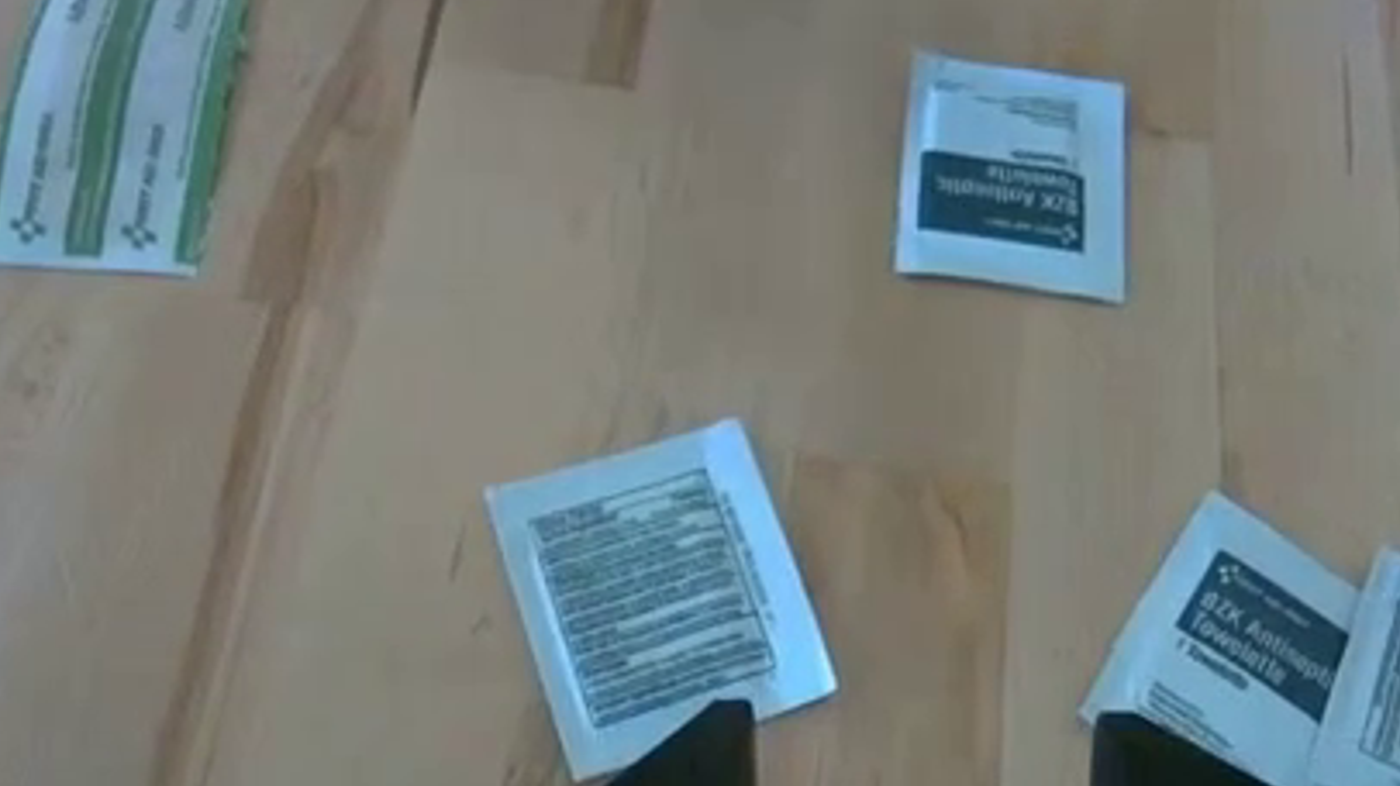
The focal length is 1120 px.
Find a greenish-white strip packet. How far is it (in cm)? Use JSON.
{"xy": [125, 70], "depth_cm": 22.5}
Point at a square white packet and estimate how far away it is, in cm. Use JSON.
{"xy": [670, 625], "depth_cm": 20.1}
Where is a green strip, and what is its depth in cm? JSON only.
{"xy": [43, 5], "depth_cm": 22.8}
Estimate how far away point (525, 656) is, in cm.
19.8
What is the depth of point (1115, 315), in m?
0.237
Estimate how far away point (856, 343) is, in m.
0.227
